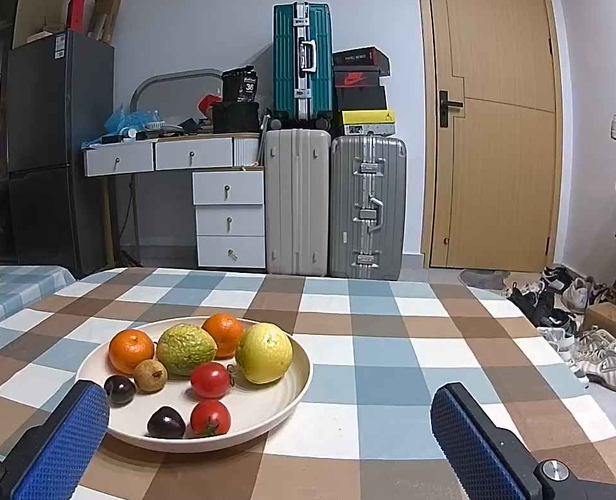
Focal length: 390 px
depth from camera for pixel <146, 407>
(in m) Tell me briefly.
The range from the camera to pixel <146, 407> is 0.27 meters.
If you measured from the camera, would pixel <173, 282> or pixel <211, 9> be closer? Use a full sentence.
In this photo, of pixel <173, 282> and pixel <211, 9>, the one closer to the camera is pixel <173, 282>.
What depth does the camera see pixel <151, 352> at, in m? Use a full sentence.
From the viewpoint of this photo, pixel <151, 352> is 0.32 meters away.
